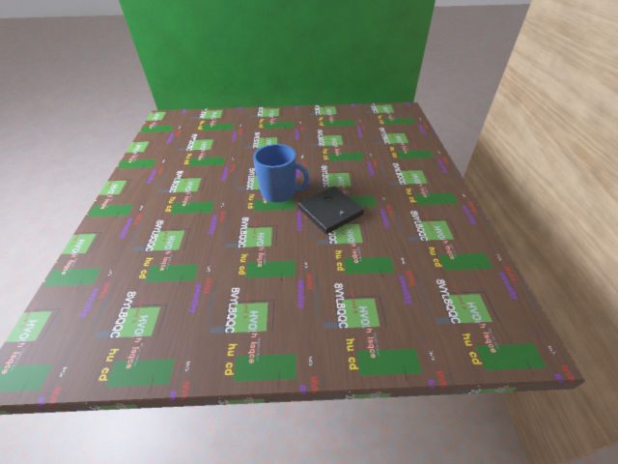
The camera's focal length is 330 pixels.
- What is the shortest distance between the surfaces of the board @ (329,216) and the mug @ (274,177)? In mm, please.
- approx. 19 millimetres
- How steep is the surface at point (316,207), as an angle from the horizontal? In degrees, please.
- approx. 0°
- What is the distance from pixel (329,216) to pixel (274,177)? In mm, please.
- approx. 121 millimetres
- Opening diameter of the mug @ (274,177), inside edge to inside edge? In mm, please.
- approx. 70 millimetres
